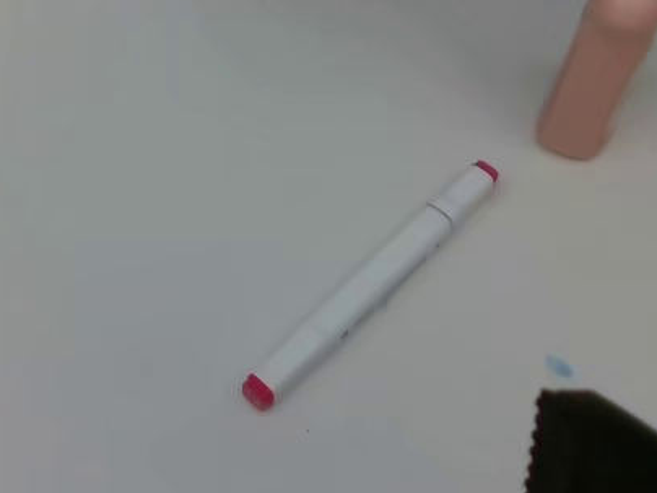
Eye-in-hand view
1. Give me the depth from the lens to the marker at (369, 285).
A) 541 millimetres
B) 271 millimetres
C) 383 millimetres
C)
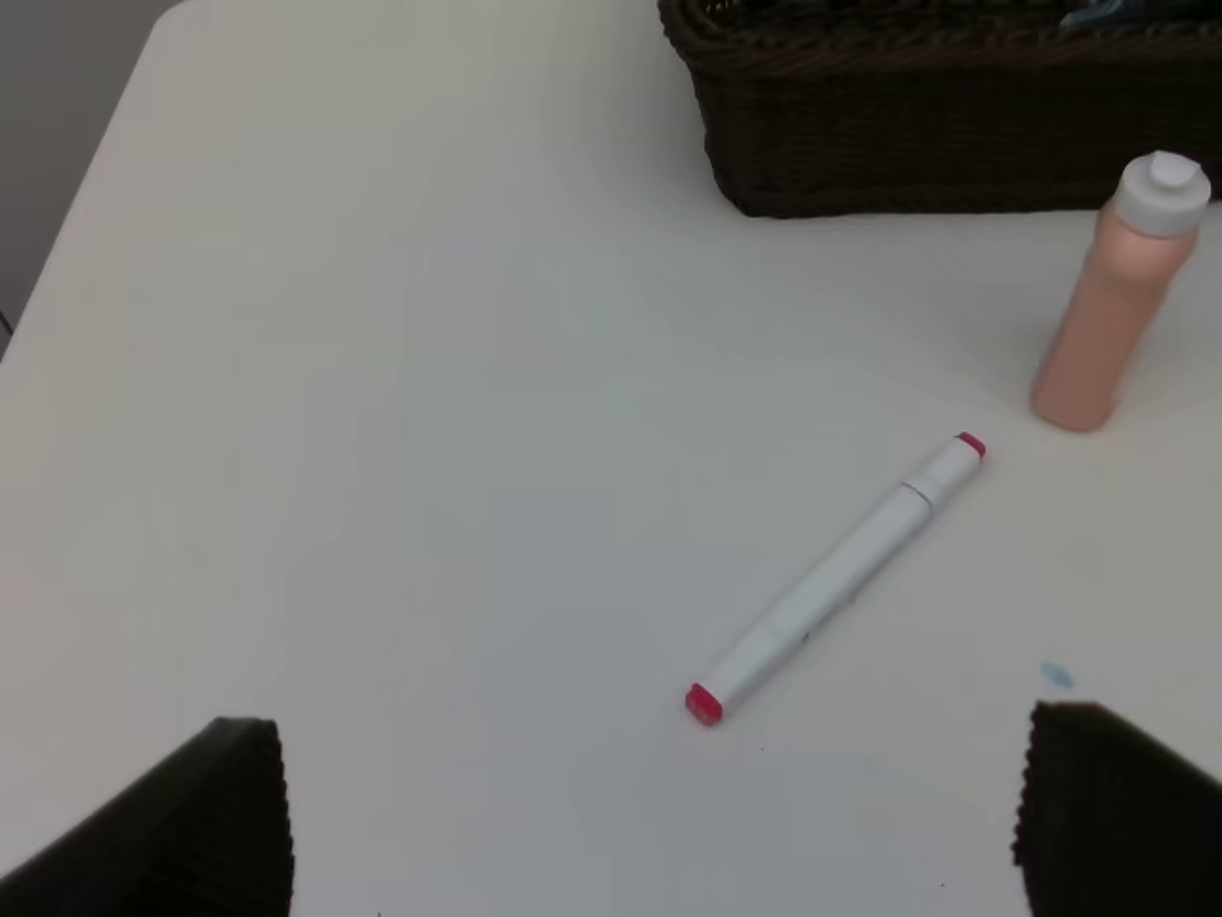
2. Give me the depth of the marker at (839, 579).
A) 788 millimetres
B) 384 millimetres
B)
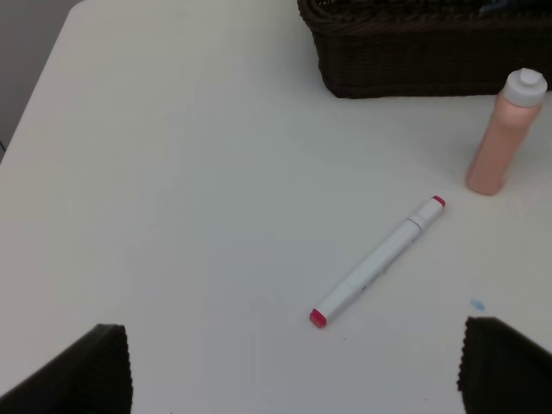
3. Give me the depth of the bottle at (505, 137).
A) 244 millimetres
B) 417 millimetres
B)
